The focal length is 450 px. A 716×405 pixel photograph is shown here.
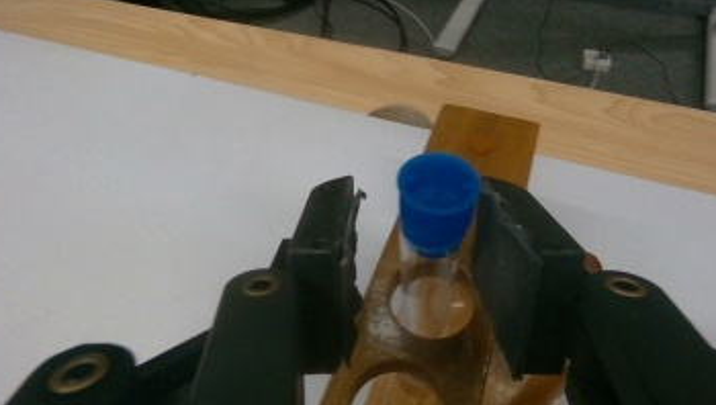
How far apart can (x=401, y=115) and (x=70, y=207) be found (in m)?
0.213

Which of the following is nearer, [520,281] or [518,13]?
[520,281]

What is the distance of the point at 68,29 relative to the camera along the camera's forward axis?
1.372ft

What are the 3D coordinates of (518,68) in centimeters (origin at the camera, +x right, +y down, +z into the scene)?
(47.9, -39.9, 129.8)

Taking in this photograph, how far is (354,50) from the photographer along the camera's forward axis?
1.199 ft

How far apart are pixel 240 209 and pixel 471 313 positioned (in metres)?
0.166

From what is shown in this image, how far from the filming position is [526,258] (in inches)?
2.80

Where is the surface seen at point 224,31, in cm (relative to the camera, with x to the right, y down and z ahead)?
(-12.0, -15.3, 39.8)

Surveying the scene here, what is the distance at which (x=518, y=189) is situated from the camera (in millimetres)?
92

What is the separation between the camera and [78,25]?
0.421 meters

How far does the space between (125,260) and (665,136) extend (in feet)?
1.094

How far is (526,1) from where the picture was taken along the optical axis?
151.0 cm

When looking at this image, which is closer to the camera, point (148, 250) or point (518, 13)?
point (148, 250)

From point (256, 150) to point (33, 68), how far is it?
214 millimetres

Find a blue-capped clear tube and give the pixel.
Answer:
(434, 223)

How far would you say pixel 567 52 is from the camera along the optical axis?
1.329m

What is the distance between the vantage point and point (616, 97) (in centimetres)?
31.0

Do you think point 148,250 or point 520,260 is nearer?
point 520,260
